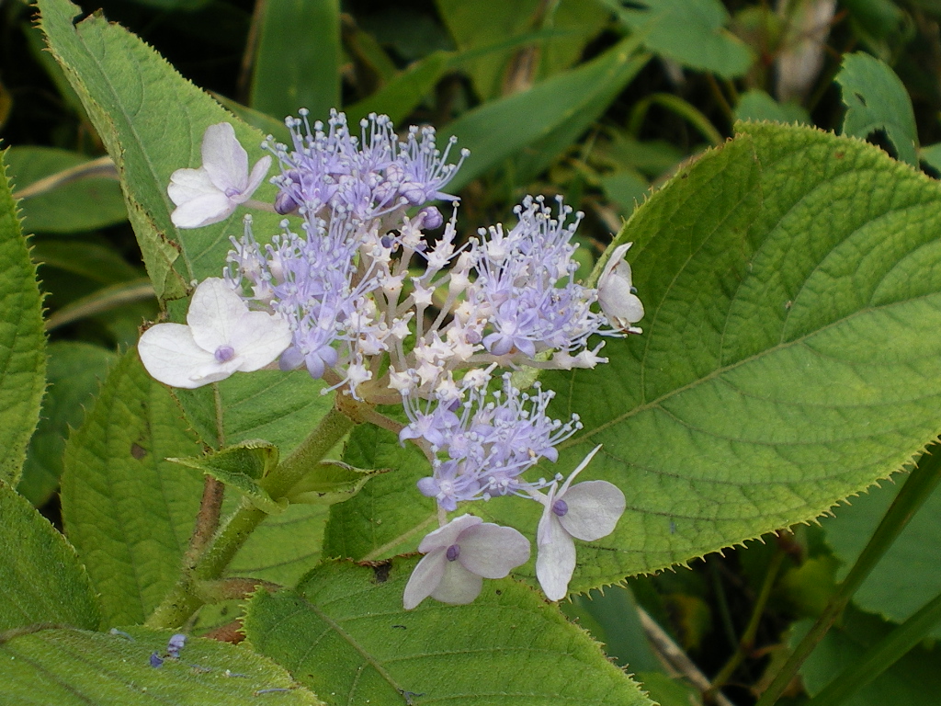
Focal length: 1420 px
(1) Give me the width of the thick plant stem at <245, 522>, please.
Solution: 0.2 inches, roughly.
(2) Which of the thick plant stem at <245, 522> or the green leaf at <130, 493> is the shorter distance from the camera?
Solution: The thick plant stem is closer.
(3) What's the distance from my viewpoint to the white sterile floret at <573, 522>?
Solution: Approximately 9.9 inches.
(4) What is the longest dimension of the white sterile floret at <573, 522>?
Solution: Estimated 1.1 inches.
